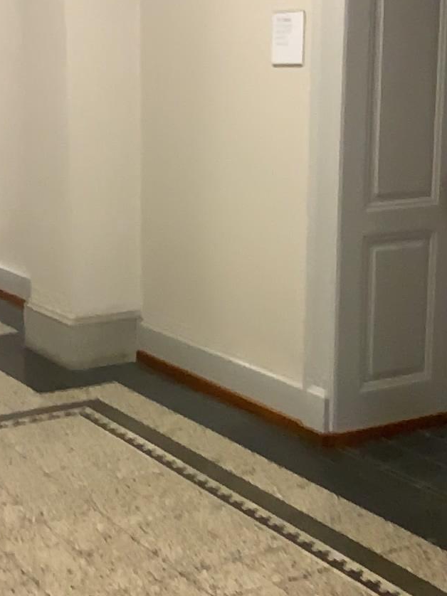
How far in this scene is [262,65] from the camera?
4.76m

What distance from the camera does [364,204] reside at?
14.8 feet

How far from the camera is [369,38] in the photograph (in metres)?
4.42

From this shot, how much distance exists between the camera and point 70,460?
440cm

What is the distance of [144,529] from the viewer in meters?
3.76

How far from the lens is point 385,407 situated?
4743mm

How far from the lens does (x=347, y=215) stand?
448 centimetres
